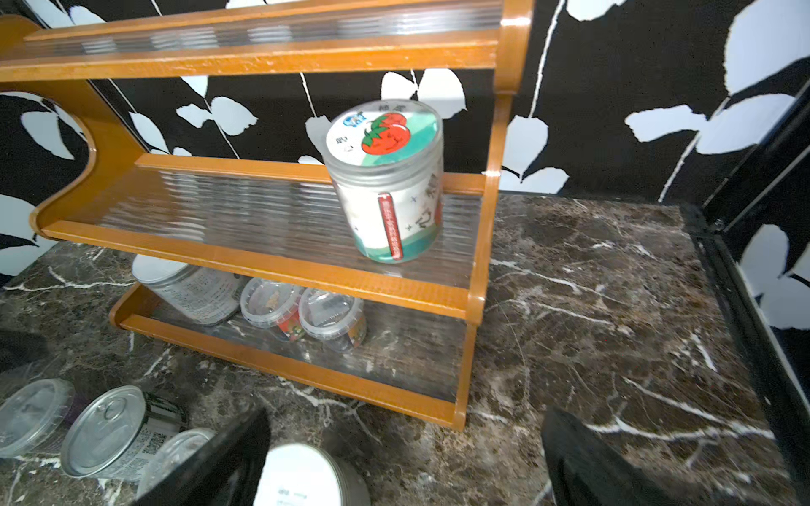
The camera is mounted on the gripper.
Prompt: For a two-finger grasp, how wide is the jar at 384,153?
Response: about 7.4cm

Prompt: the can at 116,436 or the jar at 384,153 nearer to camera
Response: the jar

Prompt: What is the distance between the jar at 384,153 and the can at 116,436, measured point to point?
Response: about 35.8cm

